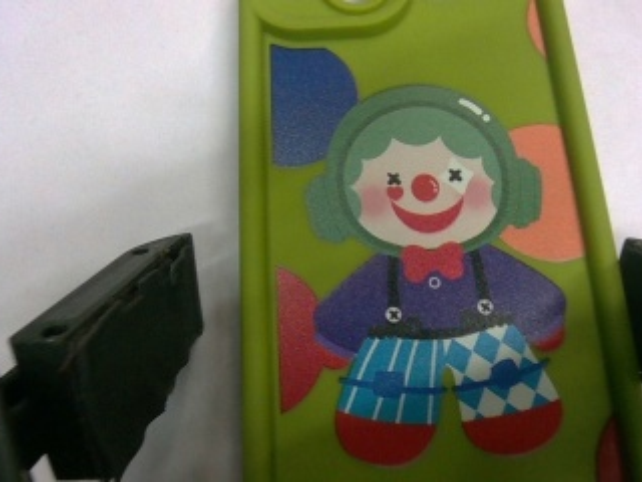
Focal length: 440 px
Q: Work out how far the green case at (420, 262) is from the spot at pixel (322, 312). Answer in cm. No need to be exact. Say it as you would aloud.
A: Two centimetres.
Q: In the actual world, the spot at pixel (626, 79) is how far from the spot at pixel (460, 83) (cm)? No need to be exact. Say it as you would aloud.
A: Five centimetres.
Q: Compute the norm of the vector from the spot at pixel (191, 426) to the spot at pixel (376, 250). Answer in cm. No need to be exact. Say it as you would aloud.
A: Five centimetres.
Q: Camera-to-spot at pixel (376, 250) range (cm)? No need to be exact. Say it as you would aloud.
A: Nine centimetres.
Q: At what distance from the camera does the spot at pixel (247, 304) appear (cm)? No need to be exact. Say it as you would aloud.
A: Nine centimetres.
